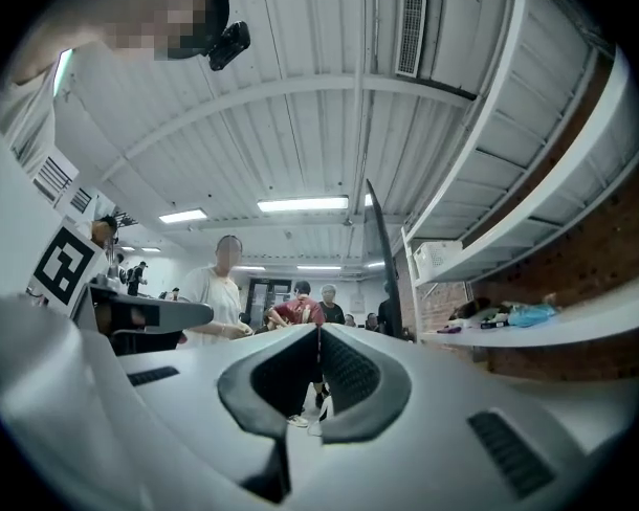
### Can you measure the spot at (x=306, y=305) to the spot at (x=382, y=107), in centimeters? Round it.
215cm

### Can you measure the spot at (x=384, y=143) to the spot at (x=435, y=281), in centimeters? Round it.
149cm

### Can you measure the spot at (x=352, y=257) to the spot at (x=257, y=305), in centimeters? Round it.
319cm

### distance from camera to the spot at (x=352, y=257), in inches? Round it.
176in

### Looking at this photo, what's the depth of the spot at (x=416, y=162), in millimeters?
1597mm

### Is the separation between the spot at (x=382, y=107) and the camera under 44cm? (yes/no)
no

